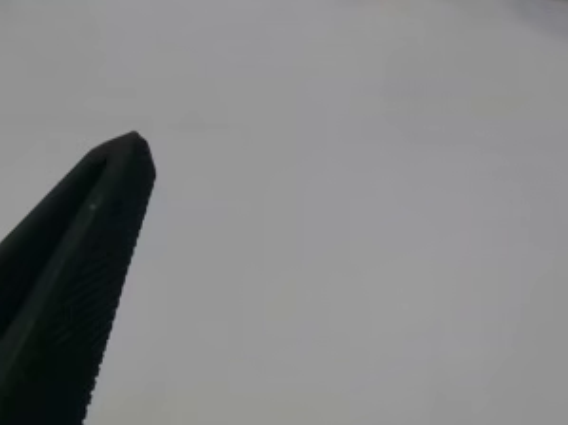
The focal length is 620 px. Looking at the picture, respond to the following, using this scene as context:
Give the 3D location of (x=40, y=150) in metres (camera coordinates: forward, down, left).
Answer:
(0.329, -0.032, 0.124)

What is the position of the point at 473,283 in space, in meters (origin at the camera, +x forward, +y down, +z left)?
(0.274, 0.032, -0.087)

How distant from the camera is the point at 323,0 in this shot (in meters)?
0.450

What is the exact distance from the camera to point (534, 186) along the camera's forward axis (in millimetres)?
320

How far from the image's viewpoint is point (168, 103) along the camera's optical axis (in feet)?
1.182

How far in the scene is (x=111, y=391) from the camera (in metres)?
0.237

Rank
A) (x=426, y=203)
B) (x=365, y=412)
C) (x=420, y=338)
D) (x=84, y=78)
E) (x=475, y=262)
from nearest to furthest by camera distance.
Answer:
(x=365, y=412), (x=420, y=338), (x=475, y=262), (x=426, y=203), (x=84, y=78)

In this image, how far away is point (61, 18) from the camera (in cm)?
42.1

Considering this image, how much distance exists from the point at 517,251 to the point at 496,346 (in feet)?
0.185

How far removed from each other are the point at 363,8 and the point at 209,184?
213 mm

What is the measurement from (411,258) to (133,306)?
123 millimetres

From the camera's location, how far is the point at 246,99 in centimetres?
36.4

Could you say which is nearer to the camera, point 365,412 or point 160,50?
point 365,412

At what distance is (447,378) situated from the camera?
0.794 ft

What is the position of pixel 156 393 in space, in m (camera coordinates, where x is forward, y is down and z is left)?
(0.237, 0.067, 0.046)

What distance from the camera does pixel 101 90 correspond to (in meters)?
0.367

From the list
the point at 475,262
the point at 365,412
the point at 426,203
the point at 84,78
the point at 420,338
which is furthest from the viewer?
the point at 84,78

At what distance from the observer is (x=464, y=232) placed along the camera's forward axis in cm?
29.6

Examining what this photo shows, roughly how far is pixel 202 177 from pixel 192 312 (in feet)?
0.267

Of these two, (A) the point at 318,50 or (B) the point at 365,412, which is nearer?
(B) the point at 365,412

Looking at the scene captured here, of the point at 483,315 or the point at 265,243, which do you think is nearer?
the point at 483,315

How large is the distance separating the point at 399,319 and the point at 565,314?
0.075 m

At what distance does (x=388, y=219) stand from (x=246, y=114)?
0.108 metres
